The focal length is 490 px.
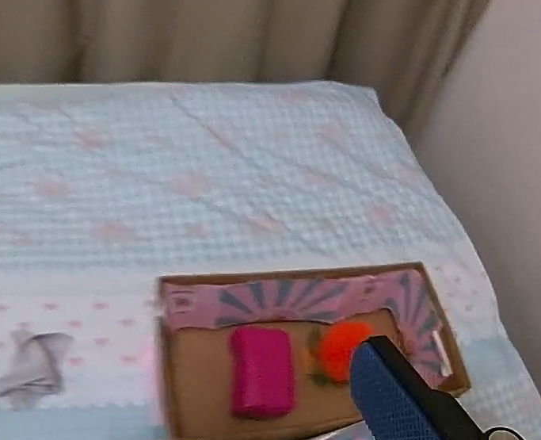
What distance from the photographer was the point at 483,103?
0.879 metres

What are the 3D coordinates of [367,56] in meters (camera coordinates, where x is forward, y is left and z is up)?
(1.001, -0.221, 0.341)

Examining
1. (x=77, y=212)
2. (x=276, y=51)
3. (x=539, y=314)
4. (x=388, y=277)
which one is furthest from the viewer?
(x=276, y=51)

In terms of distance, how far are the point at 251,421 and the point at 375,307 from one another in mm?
212

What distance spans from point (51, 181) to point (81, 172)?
4.4 cm

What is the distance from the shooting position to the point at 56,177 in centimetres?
63.8

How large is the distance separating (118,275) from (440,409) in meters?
0.531

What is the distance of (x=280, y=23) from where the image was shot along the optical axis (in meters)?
0.876

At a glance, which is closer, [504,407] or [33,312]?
[33,312]

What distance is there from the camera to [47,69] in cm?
80.9

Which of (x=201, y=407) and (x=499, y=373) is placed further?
(x=499, y=373)

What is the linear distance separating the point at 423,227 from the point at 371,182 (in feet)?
0.363

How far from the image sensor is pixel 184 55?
0.883 meters

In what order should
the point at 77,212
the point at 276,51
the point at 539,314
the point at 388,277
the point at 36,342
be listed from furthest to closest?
1. the point at 276,51
2. the point at 539,314
3. the point at 77,212
4. the point at 388,277
5. the point at 36,342

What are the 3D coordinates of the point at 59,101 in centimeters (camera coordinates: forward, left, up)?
(69.5, 32.2, 18.7)

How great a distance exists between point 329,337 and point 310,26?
61.5 cm

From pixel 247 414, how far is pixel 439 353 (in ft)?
0.724

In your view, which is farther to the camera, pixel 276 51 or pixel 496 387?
pixel 276 51

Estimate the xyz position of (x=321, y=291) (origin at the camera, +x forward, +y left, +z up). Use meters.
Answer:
(0.544, -0.058, -0.079)

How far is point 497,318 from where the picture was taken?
2.248ft

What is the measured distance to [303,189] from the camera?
738 mm

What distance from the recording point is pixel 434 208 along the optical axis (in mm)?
790

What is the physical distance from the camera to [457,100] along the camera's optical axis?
94.9cm
